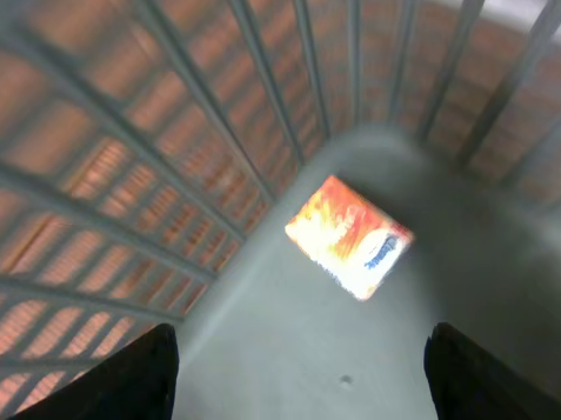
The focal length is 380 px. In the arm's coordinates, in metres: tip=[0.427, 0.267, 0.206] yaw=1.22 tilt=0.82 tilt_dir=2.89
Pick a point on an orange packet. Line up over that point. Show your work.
Orange packet: at (351, 238)
Going straight down, the gripper lands at: (326, 349)
Offset right in the picture ≈ 0.019 m
Offset up in the picture ≈ 0.071 m
Picture right, in the arm's axes = (cos(yaw), sin(yaw)) = (cos(1.22), sin(1.22)) = (0.344, 0.939)
Picture up, in the arm's axes = (-sin(yaw), cos(yaw)) = (-0.939, 0.344)
Move = offset right · picture right + offset up · picture up = 0.019 · (0.344, 0.939) + 0.071 · (-0.939, 0.344) = (-0.060, 0.042) m
Goal = tip + move = (0.427, 0.267) + (-0.060, 0.042) = (0.367, 0.309) m
Length of the move = √((-0.060)² + 0.042²) = 0.073 m
Lined up already (within 0.02 m)? 0.073 ≥ 0.02, so no
